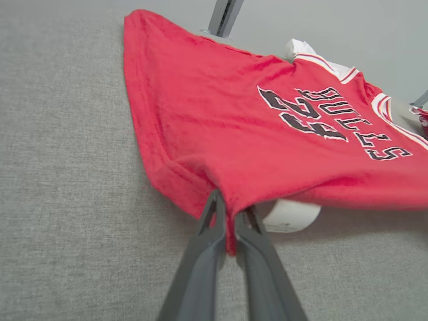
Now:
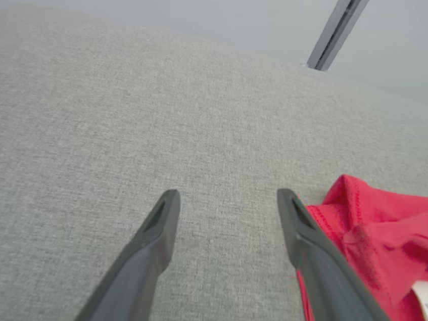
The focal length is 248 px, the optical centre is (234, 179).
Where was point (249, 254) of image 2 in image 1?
[101, 195]
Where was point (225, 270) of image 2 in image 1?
[72, 212]
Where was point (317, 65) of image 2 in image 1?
[218, 32]
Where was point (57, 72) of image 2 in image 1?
out of view
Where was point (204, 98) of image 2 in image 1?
[62, 55]
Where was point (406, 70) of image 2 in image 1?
[300, 35]
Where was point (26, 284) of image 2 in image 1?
out of view
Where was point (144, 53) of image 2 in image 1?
out of view
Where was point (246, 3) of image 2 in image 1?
out of view
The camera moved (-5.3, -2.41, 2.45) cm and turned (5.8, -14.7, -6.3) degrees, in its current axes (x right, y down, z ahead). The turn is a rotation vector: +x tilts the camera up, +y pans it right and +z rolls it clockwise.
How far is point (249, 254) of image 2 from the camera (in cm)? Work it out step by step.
Match in image 1: (101, 195)
Lens distortion: small
Corrected for the turn = (101, 195) rotated by (-5.8, 14.7, 6.3) degrees = (171, 208)
Parallax in x = 171 - 249 = -78 px
Pixels from centre = 171 - 234 = -63 px
Depth = (focal length * move right - pixels from centre * move ahead) / parallax = (248 * (-5.3) - (-63) * 2.45) / (-78) = (-1314.4 - (-154.35)) / (-78) = -1160.05 / (-78) = 14.9 cm
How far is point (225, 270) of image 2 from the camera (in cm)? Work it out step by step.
Match in image 1: (72, 212)
Lens distortion: small
Corrected for the turn = (72, 212) rotated by (-5.8, 14.7, 6.3) degrees = (146, 220)
Parallax in x = 146 - 225 = -79 px
Pixels from centre = 146 - 234 = -88 px
Depth = (focal length * move right - pixels from centre * move ahead) / parallax = (248 * (-5.3) - (-88) * 2.45) / (-79) = (-1314.4 - (-215.6)) / (-79) = -1098.8 / (-79) = 13.9 cm
